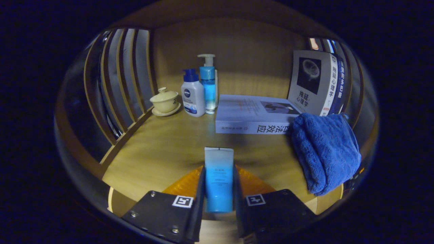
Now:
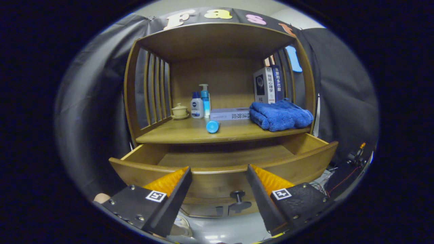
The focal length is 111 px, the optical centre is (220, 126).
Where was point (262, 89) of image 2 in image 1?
[315, 83]
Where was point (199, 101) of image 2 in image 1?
[196, 88]
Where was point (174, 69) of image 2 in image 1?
[157, 36]
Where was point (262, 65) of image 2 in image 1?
[307, 43]
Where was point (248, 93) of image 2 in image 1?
[282, 76]
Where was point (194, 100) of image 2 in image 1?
[186, 85]
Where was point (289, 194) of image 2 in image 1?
on the gripper
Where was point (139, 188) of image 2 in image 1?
on the gripper
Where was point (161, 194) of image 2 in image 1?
on the gripper
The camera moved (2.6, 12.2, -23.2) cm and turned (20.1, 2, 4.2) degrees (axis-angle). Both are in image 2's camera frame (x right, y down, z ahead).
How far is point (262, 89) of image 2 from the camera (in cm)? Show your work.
Same point in image 1: (315, 83)
Lens distortion: too large to triangulate
Estimated depth ≈ 45.4 cm
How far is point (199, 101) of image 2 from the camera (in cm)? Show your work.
Same point in image 1: (196, 88)
Lens distortion: too large to triangulate
Estimated depth ≈ 48.6 cm
